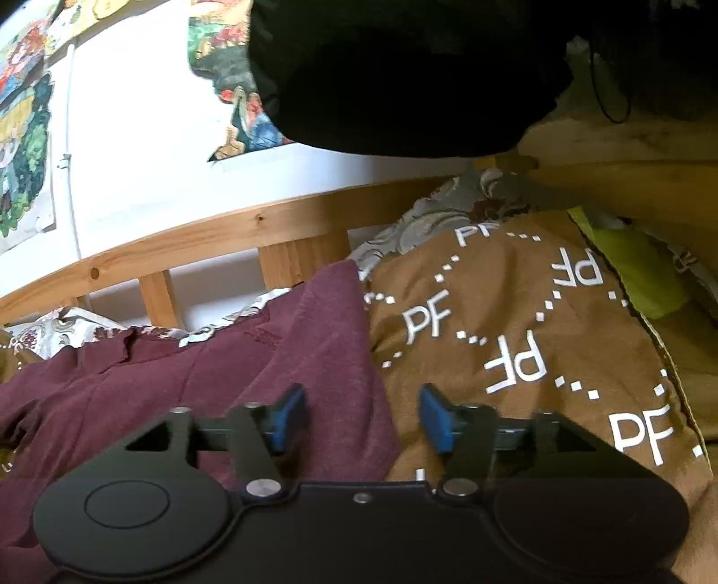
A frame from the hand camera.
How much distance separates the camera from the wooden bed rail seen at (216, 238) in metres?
0.422
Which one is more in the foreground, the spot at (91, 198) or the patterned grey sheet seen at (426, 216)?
patterned grey sheet seen at (426, 216)
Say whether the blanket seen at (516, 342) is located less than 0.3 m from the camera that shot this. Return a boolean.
true
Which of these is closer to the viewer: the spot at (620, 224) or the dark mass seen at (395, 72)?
dark mass seen at (395, 72)
